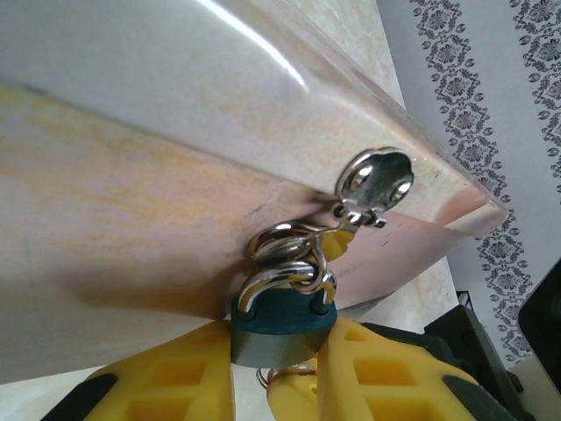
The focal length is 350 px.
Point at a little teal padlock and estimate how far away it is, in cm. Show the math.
Position in the image: (281, 326)
Opposite edges: (232, 328), (330, 328)
Span in pixels = 330 - 232 = 98 px
Actual span ≈ 2.3 cm
Distance from the camera = focal length × actual span / span in pixels = 350 × 2.3 / 98 = 8.2 cm
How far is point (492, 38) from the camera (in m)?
0.551
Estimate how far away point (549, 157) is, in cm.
54.1
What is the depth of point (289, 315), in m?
0.082
